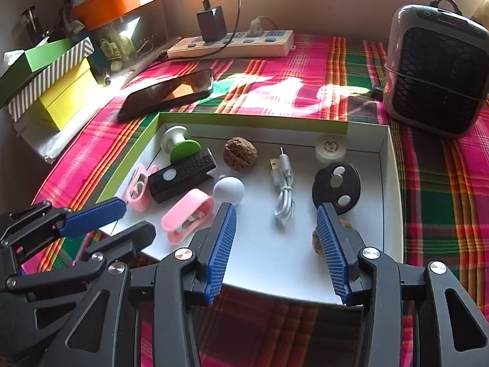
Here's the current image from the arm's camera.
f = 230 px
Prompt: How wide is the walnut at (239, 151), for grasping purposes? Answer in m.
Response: 0.030 meters

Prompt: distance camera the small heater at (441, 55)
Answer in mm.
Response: 161 millimeters

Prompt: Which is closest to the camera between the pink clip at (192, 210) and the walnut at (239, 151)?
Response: the pink clip

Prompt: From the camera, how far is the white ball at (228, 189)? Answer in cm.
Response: 17.8 centimeters

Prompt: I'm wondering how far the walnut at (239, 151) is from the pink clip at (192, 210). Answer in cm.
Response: 6.4 centimeters

